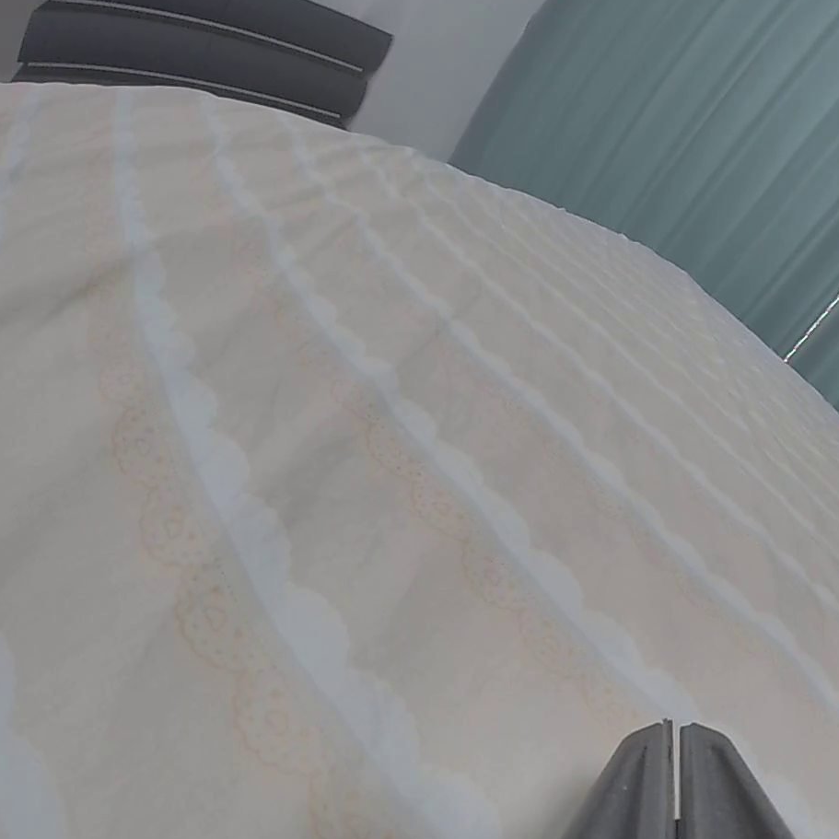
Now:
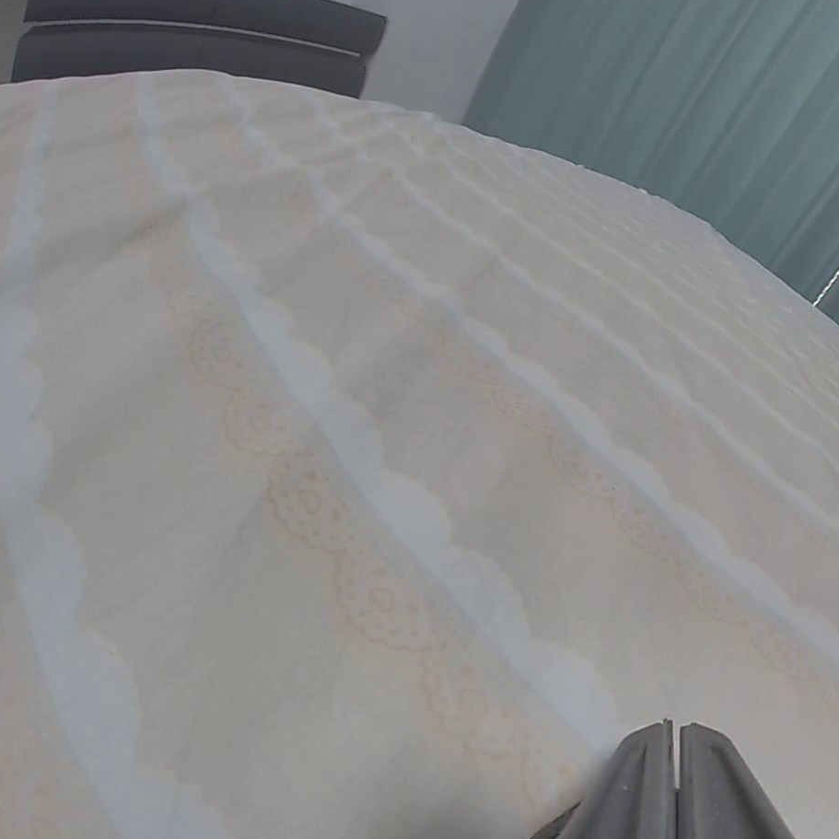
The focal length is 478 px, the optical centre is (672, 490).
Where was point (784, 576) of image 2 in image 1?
[697, 686]
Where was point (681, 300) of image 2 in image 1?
[638, 366]
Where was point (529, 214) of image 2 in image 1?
[492, 268]
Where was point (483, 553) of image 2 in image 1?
[378, 676]
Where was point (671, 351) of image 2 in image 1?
[616, 429]
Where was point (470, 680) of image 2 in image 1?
[355, 806]
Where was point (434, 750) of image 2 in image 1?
out of view
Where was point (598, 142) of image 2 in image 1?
[587, 181]
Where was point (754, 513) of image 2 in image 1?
[676, 615]
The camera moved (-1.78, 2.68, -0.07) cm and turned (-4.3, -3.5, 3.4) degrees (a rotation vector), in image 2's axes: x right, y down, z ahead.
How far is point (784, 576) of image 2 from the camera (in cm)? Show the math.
Same point in image 1: (697, 686)
Lens distortion: too large to triangulate
Depth by eye ≈ 17.5 cm
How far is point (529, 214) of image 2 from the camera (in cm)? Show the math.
Same point in image 1: (492, 268)
Lens distortion: too large to triangulate
Depth by eye ≈ 34.3 cm
